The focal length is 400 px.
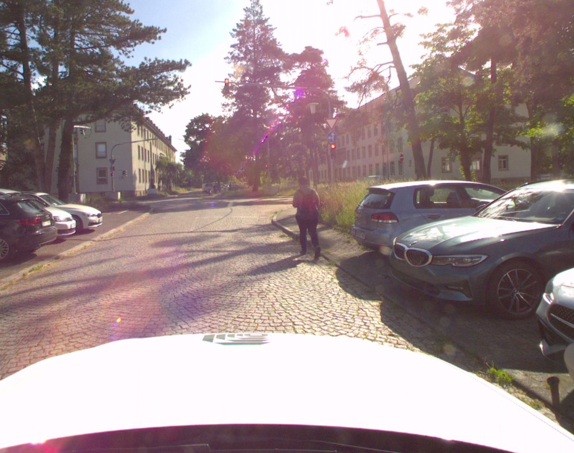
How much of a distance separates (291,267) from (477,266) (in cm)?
341

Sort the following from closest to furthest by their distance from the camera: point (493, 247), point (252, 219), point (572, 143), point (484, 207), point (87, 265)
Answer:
point (493, 247), point (484, 207), point (87, 265), point (252, 219), point (572, 143)

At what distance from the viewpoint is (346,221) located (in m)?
11.7

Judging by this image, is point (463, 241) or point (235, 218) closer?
point (463, 241)

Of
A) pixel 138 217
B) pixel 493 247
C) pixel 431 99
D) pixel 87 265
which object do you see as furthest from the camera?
pixel 431 99

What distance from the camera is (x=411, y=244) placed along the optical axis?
543 cm

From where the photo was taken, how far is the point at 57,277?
6887mm

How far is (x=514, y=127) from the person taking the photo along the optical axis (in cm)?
3241

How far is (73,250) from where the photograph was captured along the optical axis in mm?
9929

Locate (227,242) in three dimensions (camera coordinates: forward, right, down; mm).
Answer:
(10663, -1655, 407)

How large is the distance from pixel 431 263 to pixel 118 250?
25.0 feet

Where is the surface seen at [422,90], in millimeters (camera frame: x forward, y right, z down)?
(31940, 10237, -10490)

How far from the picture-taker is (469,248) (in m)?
4.89

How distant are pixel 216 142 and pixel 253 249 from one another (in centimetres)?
5264

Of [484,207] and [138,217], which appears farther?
[138,217]

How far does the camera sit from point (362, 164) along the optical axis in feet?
261

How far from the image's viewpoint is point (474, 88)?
30181 mm

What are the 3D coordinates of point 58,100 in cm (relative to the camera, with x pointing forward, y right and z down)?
(2318, -1467, -792)

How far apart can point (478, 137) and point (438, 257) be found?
30.8 m

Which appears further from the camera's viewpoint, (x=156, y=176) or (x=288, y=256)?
(x=156, y=176)

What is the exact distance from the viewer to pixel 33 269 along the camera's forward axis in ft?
24.9

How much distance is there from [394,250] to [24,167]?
188 ft

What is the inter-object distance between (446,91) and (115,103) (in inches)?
1035
